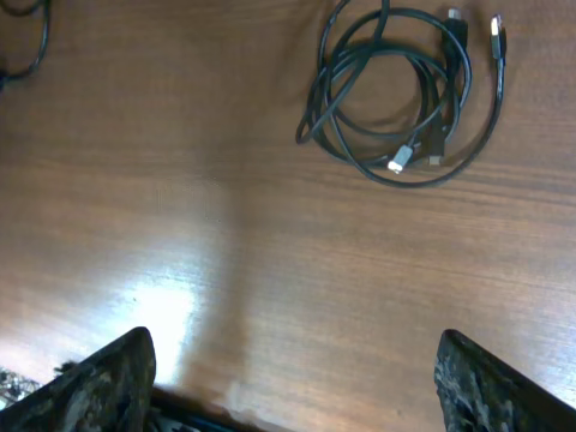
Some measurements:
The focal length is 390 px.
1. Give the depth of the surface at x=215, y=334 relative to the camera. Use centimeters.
The depth is 49.8 cm.
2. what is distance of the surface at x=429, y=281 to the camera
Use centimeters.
37.5 cm.
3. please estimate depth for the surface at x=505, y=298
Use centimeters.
Depth: 34.8 cm.
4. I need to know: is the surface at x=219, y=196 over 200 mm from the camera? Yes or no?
yes
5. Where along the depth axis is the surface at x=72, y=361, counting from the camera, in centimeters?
Approximately 63.3 cm.
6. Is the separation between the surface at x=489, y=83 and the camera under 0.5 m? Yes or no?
yes
